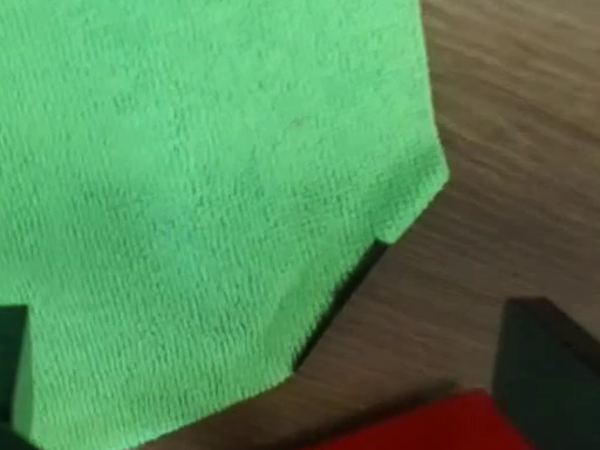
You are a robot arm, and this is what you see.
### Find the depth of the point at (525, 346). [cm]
16.2 centimeters.

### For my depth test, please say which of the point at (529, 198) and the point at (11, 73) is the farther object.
The point at (529, 198).

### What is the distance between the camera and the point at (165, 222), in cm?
25.1 centimeters.

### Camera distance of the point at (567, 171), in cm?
27.7 centimeters.

